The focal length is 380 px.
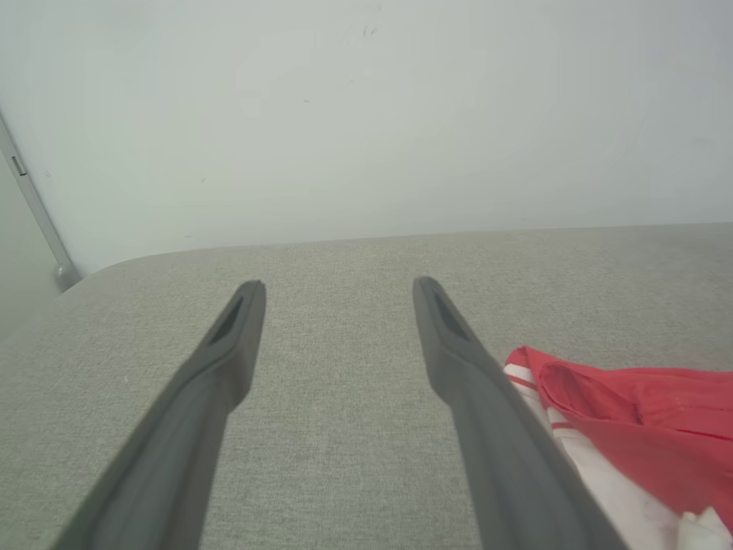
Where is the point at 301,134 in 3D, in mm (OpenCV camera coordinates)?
(-111, -245, 637)

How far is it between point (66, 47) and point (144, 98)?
0.474ft

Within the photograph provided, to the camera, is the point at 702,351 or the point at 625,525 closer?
the point at 625,525

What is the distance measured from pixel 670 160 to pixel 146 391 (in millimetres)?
835

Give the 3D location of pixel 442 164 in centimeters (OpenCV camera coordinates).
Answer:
(13.5, -19.5, 65.4)

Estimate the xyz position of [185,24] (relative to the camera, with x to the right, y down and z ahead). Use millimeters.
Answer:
(-283, -393, 554)

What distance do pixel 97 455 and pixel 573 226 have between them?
76.1cm

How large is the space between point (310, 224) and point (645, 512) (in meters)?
0.633

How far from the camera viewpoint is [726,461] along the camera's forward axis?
14.8 cm

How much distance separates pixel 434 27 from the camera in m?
0.550

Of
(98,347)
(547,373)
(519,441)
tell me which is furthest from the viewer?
(98,347)

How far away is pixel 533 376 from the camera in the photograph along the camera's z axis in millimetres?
243

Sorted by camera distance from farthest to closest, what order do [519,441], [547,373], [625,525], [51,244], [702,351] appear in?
[51,244], [702,351], [547,373], [625,525], [519,441]

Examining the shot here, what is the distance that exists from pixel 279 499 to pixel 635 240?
1.539 ft

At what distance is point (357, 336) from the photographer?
0.319 m

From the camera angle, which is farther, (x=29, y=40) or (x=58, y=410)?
(x=29, y=40)

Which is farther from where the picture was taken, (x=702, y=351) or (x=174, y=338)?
(x=174, y=338)

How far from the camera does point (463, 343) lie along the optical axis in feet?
0.269

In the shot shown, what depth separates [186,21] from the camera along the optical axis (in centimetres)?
55.2

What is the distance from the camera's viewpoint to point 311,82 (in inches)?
23.39

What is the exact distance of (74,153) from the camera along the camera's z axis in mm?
665

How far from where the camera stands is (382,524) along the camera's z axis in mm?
198

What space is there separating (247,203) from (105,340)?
1.362 ft
